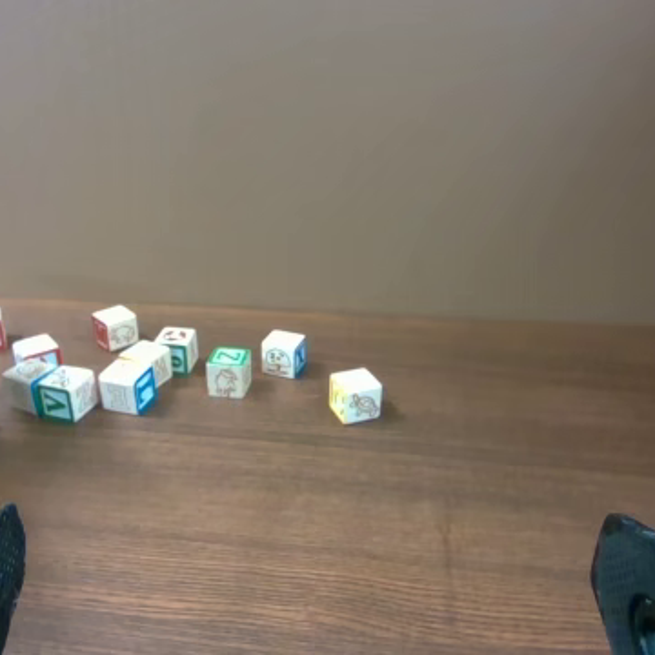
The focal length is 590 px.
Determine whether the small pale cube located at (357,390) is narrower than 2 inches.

yes

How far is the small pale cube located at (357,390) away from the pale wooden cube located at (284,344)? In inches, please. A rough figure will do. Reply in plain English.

The distance is about 4 inches.

